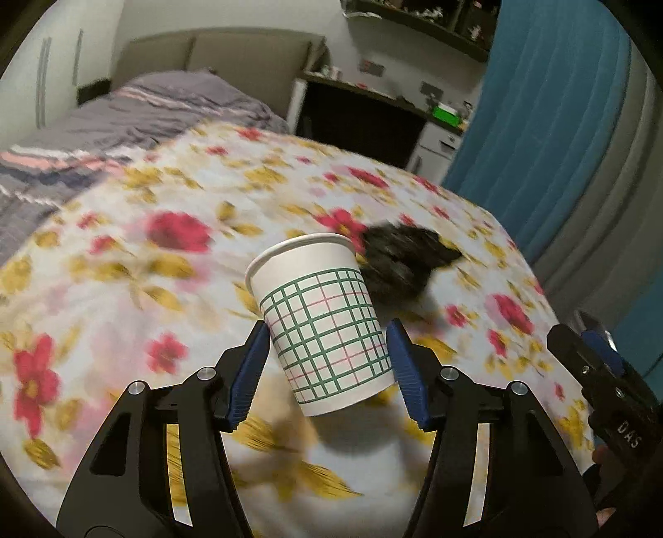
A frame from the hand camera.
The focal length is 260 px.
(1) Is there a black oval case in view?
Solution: No
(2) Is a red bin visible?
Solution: No
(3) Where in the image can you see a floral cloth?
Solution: (137, 265)
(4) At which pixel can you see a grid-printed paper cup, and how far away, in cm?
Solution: (323, 326), 10cm
